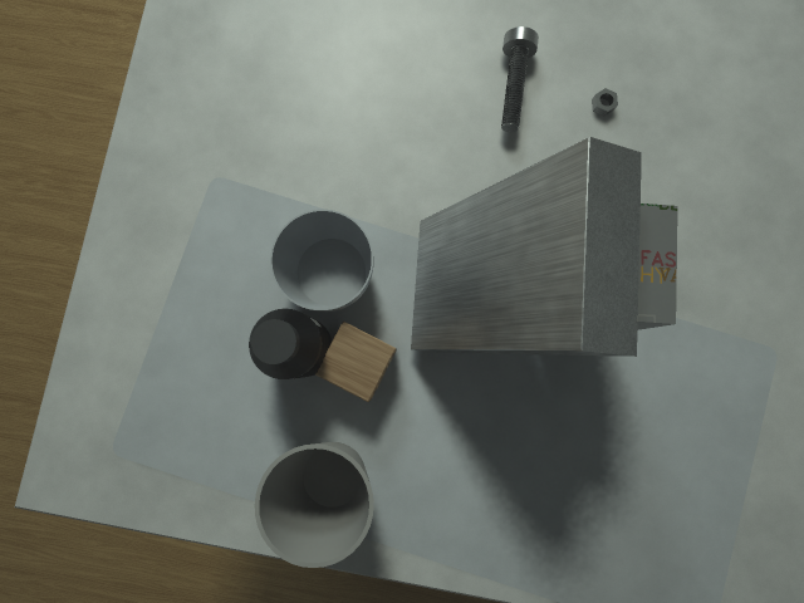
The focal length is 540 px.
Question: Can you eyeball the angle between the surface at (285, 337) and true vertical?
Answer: ~90 deg

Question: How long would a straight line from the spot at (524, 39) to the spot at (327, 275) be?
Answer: ~27 cm

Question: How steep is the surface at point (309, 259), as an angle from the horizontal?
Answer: ~1 deg

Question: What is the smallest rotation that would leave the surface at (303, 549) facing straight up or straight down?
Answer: ~83 deg

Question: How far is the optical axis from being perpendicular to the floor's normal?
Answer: ~83 deg

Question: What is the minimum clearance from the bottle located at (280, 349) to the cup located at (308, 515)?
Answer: ~5 cm

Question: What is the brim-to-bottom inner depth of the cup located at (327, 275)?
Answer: ~6 cm

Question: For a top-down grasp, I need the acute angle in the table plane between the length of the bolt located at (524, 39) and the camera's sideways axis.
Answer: ~82 deg

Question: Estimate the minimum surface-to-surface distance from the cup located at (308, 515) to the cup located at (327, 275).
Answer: ~10 cm

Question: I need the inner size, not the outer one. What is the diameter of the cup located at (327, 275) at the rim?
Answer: ~8 cm

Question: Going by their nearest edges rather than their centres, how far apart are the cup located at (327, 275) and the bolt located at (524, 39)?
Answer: ~16 cm

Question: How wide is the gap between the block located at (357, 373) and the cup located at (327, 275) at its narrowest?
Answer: ~1 cm

